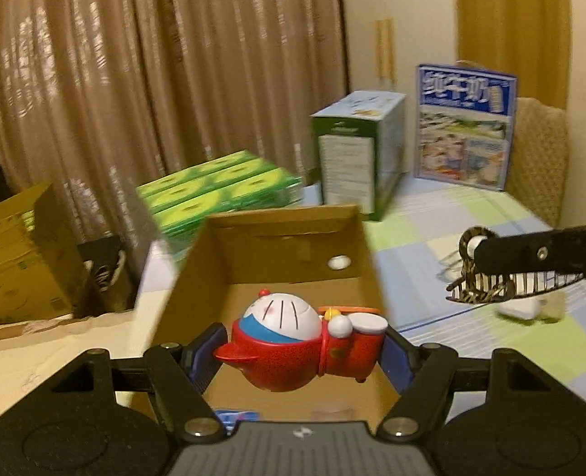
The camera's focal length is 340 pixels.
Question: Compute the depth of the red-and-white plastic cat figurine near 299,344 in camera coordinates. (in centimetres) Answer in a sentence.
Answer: The range from the camera to the red-and-white plastic cat figurine near 299,344 is 12.6 cm.

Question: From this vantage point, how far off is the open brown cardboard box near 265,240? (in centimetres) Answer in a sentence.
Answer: The camera sees the open brown cardboard box near 265,240 at a depth of 47.8 cm.

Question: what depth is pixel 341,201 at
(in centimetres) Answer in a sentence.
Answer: From where the picture was taken, pixel 341,201 is about 65.3 cm away.

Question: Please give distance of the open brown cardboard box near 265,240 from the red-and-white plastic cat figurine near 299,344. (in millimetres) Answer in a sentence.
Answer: The actual distance between the open brown cardboard box near 265,240 and the red-and-white plastic cat figurine near 299,344 is close to 357 mm.

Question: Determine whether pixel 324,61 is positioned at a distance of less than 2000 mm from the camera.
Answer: yes

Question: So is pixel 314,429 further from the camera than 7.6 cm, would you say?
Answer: no

